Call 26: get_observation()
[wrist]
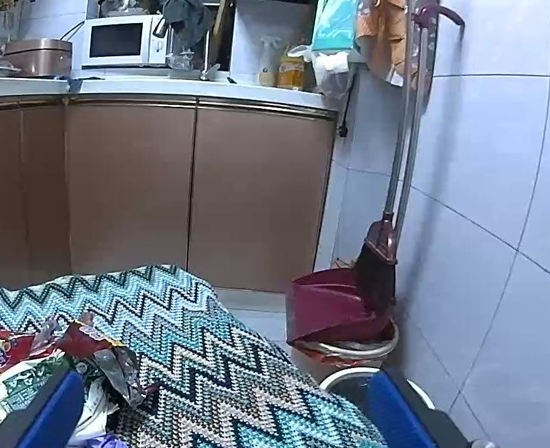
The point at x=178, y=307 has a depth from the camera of 51.7 cm.
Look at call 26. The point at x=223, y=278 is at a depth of 138.3 cm.
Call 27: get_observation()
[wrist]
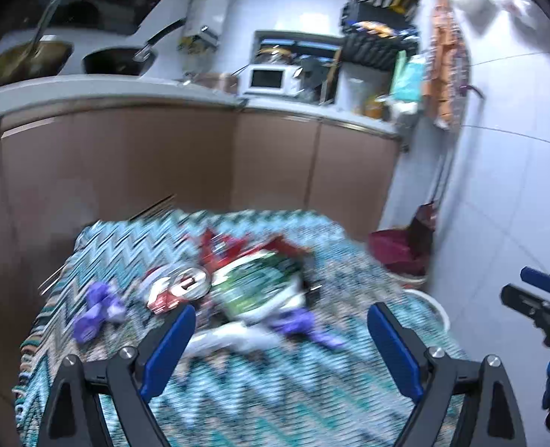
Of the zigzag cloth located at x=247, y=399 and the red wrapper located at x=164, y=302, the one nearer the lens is the zigzag cloth.
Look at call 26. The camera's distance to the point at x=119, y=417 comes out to 30.5 cm.
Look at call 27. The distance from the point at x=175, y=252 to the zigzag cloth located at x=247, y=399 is 28.3 cm.
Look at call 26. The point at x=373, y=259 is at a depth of 88.2 cm.
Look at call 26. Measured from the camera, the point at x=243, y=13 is 159.6 cm away.
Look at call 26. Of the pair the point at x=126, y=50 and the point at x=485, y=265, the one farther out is the point at x=126, y=50.
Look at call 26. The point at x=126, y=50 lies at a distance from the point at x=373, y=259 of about 143.9 cm.
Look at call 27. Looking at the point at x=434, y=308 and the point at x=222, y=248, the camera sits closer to the point at x=222, y=248.
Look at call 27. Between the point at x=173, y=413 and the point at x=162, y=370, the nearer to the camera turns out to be the point at x=162, y=370.
